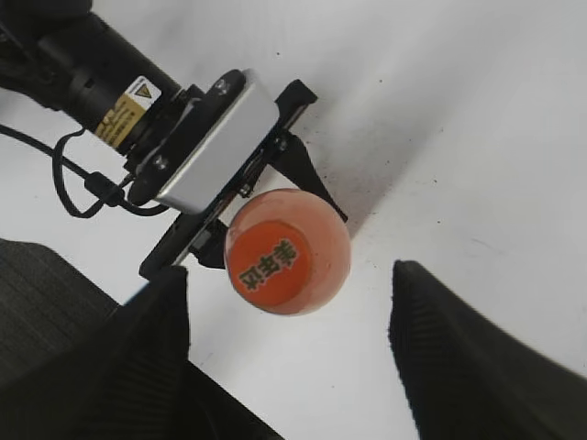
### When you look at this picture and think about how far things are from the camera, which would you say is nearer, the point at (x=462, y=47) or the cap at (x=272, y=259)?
the cap at (x=272, y=259)

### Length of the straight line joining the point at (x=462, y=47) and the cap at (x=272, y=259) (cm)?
~31.3 centimeters

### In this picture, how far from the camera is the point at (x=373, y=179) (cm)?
~39.1 centimeters

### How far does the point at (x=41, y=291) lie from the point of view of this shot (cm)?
~118.7 centimeters

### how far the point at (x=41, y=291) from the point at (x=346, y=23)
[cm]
~113.1 centimeters

